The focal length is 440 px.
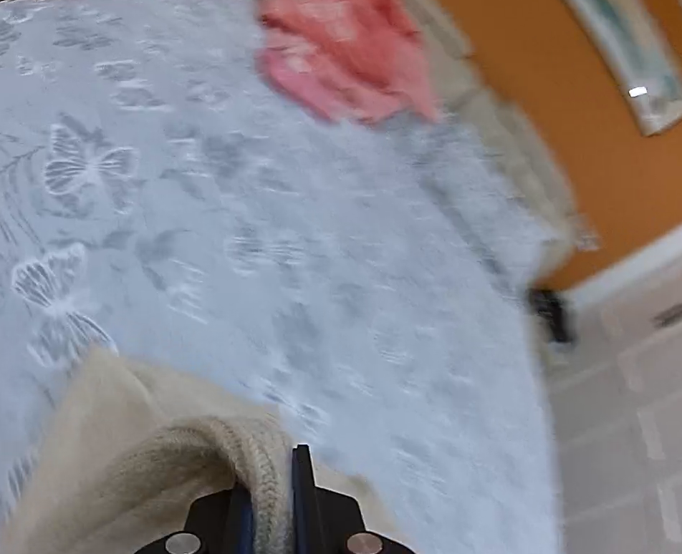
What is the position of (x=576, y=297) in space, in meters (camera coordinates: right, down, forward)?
(1.450, 0.072, 2.435)

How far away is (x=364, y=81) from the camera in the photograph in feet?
4.32

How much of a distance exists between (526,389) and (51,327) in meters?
1.29

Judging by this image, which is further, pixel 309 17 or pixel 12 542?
pixel 309 17

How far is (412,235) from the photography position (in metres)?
1.07

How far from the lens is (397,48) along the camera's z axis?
139.6 cm

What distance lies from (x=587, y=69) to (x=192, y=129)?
2.02m

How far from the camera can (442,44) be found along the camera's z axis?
5.423 feet

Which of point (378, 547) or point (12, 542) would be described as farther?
point (12, 542)

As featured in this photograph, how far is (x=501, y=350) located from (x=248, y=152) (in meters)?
0.91

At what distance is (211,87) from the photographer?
0.71 metres

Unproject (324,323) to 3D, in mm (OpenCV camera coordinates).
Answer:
(-21, 61, 584)

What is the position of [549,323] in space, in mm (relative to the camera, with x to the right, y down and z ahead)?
(1194, 219, 2302)

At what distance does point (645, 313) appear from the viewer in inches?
80.43

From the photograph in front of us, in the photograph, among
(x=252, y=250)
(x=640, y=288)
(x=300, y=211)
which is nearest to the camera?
(x=252, y=250)

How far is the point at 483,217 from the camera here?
156.2cm

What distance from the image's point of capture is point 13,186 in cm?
31.9

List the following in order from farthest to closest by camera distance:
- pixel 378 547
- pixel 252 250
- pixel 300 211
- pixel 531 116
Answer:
1. pixel 531 116
2. pixel 300 211
3. pixel 252 250
4. pixel 378 547

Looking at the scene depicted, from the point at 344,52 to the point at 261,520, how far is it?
4.600 ft

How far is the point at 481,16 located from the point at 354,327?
71.23 inches

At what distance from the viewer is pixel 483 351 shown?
3.528 feet

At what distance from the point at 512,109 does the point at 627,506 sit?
5.770 feet

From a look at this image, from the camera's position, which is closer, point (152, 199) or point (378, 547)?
point (378, 547)
